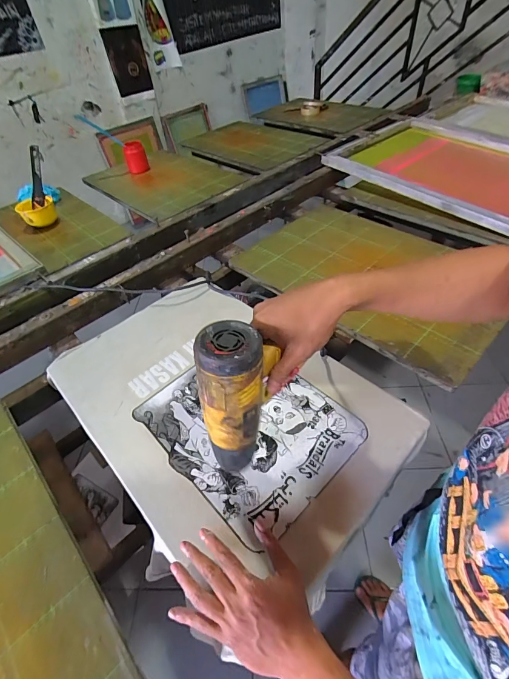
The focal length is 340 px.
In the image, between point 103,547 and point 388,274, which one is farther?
point 103,547

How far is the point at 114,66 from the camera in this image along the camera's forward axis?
2.149 metres

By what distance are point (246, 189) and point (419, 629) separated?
3.723 feet

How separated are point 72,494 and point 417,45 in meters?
2.978

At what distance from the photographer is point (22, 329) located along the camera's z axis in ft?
2.318

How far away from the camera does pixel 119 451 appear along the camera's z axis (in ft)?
1.795

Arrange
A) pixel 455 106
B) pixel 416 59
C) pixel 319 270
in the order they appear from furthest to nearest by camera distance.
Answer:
1. pixel 416 59
2. pixel 455 106
3. pixel 319 270

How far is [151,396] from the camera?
2.018ft

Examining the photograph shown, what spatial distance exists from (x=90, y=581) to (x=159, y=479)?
0.462ft

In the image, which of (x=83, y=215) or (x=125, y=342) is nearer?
(x=125, y=342)

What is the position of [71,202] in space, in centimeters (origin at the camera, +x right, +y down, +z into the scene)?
(-66.1, -49.3, 122.6)

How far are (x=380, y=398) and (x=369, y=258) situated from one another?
1.366ft

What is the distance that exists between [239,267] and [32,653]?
0.761 meters

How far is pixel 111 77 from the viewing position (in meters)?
2.205

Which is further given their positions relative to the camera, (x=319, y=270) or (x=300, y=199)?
(x=300, y=199)

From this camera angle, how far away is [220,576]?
382mm

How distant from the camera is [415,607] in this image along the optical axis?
46.2 cm

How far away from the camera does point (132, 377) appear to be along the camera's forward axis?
65.7 cm

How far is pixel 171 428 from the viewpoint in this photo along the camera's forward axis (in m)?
0.566

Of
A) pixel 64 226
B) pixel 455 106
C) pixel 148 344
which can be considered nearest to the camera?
pixel 148 344

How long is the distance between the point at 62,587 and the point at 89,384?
32.3cm

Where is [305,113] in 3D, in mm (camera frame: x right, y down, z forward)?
(250, -1119, 1682)

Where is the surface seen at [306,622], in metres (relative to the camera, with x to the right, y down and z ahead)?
(0.056, 0.303, 0.365)
